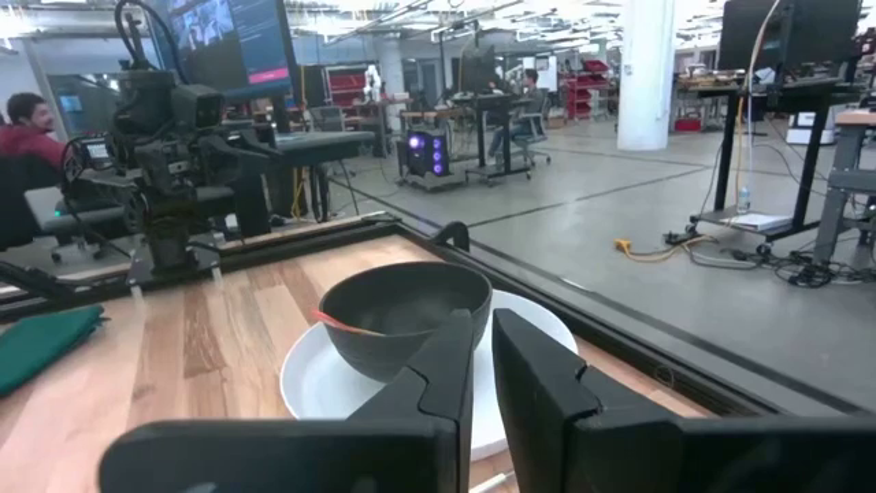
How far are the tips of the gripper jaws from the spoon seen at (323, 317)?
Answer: Around 0.274 m to the spoon seen at (323, 317).
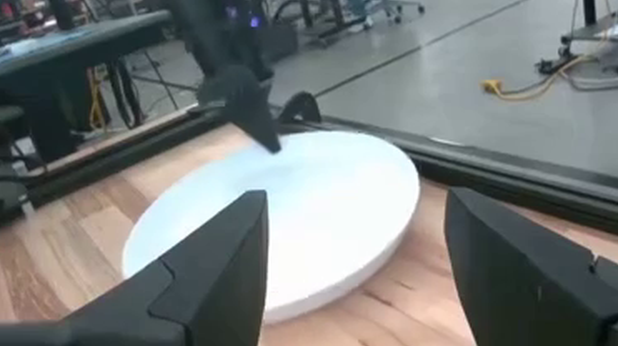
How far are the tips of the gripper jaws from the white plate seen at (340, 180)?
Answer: Around 0.412 m to the white plate seen at (340, 180).
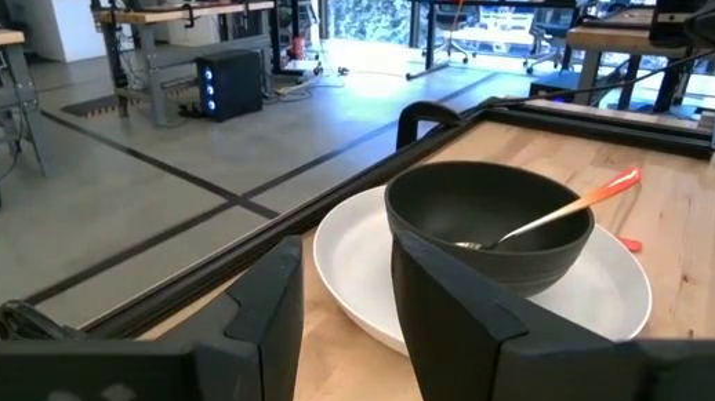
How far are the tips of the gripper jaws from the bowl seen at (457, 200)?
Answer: Around 0.307 m to the bowl seen at (457, 200).
